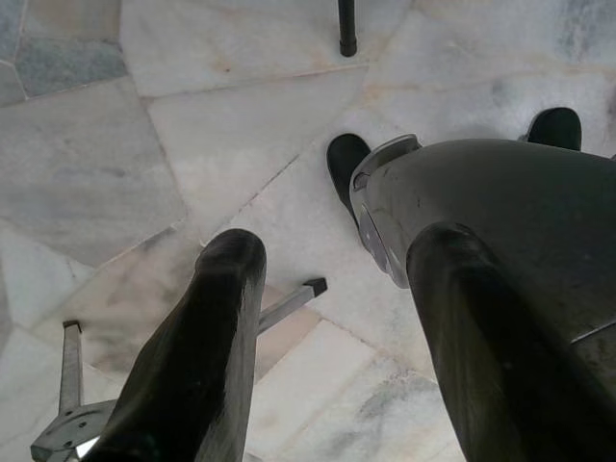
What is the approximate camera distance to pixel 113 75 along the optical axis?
55.5 cm

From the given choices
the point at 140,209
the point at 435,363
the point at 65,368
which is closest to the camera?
the point at 435,363

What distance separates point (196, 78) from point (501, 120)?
1.452 feet

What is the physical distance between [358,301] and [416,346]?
0.12 m

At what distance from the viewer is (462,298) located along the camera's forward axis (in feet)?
0.24

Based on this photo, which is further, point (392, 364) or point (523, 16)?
point (392, 364)

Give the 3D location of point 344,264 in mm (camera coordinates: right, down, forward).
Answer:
(54, 47, 605)

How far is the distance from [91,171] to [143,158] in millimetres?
85

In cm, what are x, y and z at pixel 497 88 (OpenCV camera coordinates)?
(26.6, -20.7, 54.5)

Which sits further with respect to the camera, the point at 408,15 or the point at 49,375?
the point at 49,375

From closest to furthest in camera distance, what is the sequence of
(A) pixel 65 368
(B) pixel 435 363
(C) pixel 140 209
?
(B) pixel 435 363 → (A) pixel 65 368 → (C) pixel 140 209

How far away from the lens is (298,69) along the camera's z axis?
54.6 cm

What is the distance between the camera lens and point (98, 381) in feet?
2.16

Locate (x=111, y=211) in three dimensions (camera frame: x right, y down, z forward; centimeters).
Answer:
(-30.8, -3.6, 59.7)

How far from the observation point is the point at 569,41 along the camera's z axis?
52.9 centimetres

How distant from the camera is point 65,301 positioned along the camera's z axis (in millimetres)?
629

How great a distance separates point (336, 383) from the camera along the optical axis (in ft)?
2.14

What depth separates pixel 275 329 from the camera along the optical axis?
0.63 meters

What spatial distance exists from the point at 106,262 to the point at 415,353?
52.0 centimetres

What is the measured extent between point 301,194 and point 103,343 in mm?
413

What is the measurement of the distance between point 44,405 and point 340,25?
782mm

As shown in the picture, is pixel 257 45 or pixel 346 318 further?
pixel 346 318

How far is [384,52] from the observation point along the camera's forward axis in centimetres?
53.9
